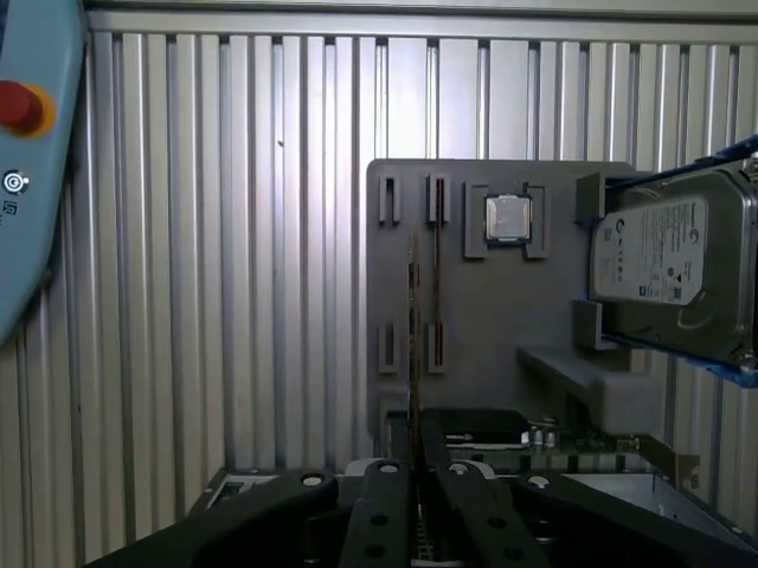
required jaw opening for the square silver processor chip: 3.3cm
